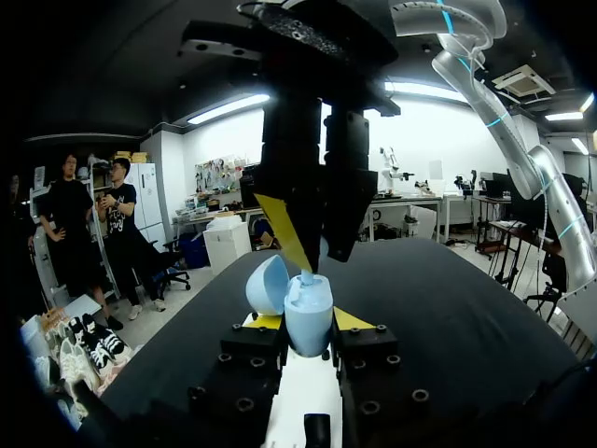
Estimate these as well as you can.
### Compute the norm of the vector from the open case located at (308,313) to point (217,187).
366 cm

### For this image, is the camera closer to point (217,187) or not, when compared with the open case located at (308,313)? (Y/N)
N

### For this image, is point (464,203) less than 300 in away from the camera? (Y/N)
Y

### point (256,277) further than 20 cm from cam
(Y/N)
N

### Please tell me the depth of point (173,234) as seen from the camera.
288 cm

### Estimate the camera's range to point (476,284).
30 cm

